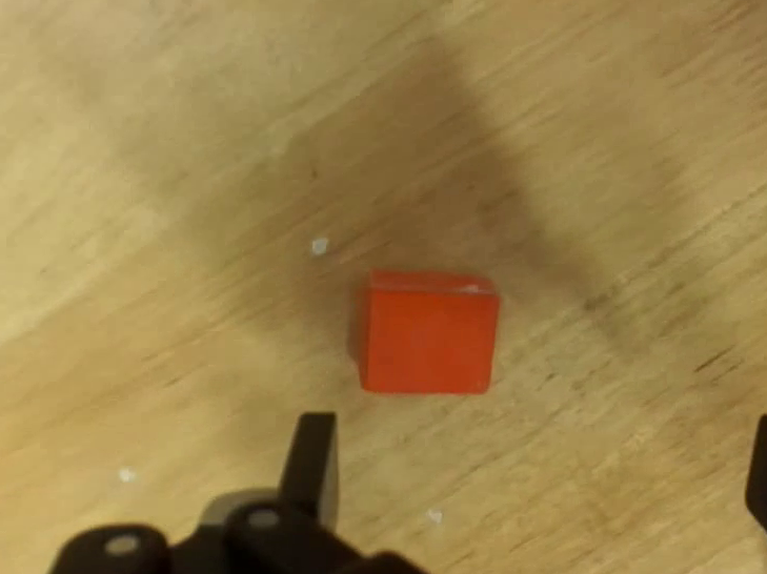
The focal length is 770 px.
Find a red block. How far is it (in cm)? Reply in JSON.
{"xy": [428, 341], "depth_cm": 19.0}
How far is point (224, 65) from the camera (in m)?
0.18
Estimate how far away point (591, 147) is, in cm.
19.4
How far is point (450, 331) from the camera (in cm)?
19.0
